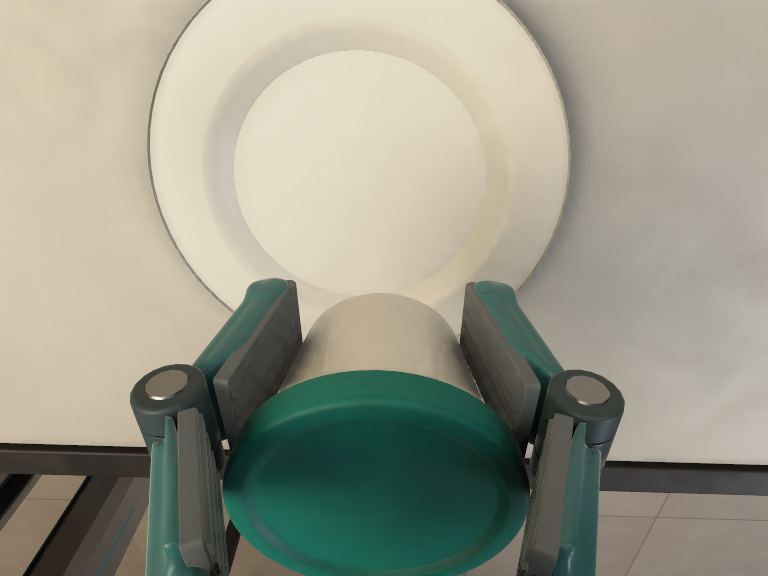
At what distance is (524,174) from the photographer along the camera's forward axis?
201 millimetres

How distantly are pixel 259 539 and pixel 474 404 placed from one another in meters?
0.064

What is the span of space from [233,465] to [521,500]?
6.3cm

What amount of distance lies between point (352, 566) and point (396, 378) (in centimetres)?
6.3

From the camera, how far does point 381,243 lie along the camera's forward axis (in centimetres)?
22.8

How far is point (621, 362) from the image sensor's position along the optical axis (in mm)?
269

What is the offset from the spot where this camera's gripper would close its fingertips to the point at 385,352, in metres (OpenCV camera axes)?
(0.001, 0.002, -0.025)

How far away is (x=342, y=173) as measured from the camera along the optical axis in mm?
210

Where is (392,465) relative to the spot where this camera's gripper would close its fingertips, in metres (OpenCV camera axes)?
(0.003, 0.026, -0.033)

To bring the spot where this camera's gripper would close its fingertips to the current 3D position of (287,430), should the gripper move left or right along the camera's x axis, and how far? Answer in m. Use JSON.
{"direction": "left", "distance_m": 0.018}

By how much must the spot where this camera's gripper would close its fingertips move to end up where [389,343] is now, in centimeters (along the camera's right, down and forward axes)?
(0.2, 0.1, -2.1)

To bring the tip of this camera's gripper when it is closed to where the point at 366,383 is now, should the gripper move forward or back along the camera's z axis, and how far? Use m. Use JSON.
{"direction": "back", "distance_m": 0.042}

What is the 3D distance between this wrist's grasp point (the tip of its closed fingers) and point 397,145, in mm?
101

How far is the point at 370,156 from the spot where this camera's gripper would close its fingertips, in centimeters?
10.0

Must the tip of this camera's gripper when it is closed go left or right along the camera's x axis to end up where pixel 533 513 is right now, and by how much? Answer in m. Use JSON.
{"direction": "right", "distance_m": 0.026}

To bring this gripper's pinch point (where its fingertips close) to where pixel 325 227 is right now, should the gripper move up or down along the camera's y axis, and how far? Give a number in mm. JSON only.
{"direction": "up", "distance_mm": 42}

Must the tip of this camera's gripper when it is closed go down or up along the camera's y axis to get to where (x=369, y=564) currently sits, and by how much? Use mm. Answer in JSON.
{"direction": "down", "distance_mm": 59}

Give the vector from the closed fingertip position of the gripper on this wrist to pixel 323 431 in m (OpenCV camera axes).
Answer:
(-0.011, 0.017, -0.039)

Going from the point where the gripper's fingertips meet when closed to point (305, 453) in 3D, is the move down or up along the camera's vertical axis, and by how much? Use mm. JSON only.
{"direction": "down", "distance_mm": 22}

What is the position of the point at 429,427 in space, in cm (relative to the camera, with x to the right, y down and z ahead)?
(0.9, 2.8, 9.3)
